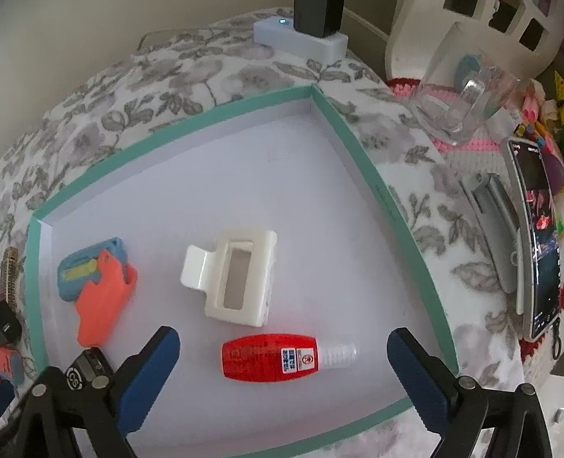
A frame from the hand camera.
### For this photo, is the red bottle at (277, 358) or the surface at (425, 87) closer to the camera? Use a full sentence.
Weighing the red bottle at (277, 358) against the surface at (425, 87) for camera distance, the nearer is the red bottle at (277, 358).

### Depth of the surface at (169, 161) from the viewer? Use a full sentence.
The camera sees the surface at (169, 161) at a depth of 20.0 centimetres.

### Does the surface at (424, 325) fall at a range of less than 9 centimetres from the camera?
No.

